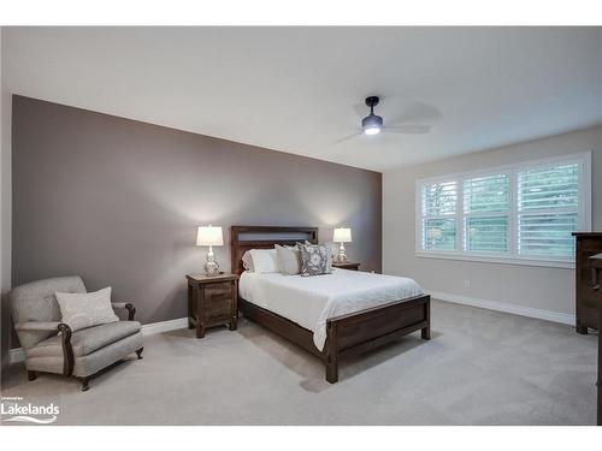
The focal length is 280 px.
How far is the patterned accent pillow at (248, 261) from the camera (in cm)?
397.9
